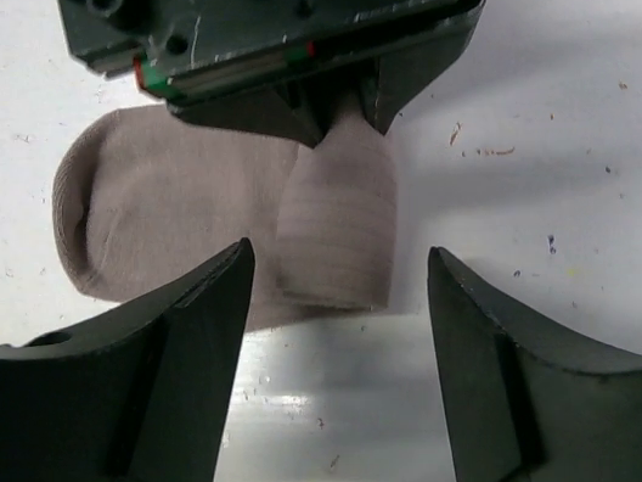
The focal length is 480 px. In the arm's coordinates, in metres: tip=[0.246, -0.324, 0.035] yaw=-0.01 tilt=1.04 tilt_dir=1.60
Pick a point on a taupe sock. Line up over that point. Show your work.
Taupe sock: pixel (156, 192)
Going straight down, the gripper lands at: (339, 255)
Gap right in the image ~ -0.073 m
Gap up in the image ~ 0.023 m
Image right, in the arm's axes = (cos(yaw), sin(yaw)) = (cos(-0.01), sin(-0.01)) = (1.000, -0.010)
Image up, in the arm's axes = (-sin(yaw), cos(yaw)) = (0.010, 1.000)
Move = gap right * image right + gap up * image up = -0.073 * (1.000, -0.010) + 0.023 * (0.010, 1.000) = (-0.073, 0.024) m
Goal = tip + move = (0.246, -0.324) + (-0.073, 0.024) = (0.173, -0.300) m
Distance to move = sqrt((-0.073)**2 + 0.024**2) = 0.077 m
Lined up before the move (within 0.02 m)? 0.077 >= 0.02, so no
